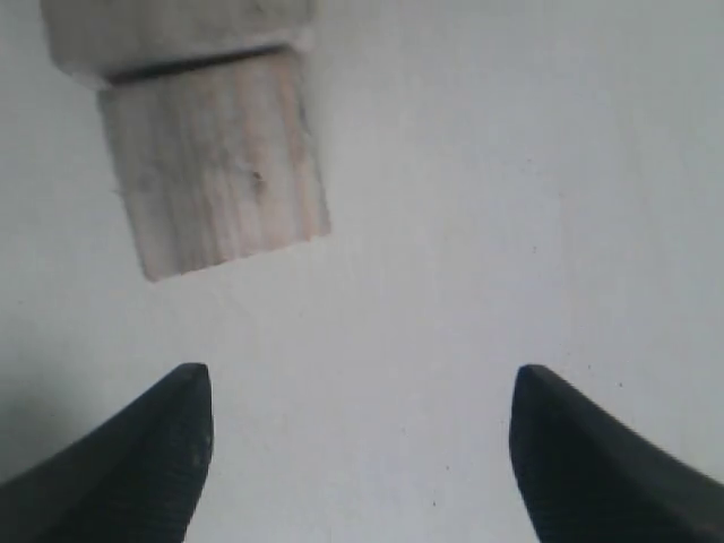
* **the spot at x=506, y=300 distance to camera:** 0.205 metres
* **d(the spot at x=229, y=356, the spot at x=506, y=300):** 0.101 metres
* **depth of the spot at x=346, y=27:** 0.190 metres
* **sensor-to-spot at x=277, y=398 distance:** 0.198 metres
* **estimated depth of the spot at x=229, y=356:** 0.195 metres
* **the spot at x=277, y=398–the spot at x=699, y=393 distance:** 0.162 metres
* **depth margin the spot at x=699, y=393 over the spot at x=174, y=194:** 0.083 metres
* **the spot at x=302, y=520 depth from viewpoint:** 0.203 metres
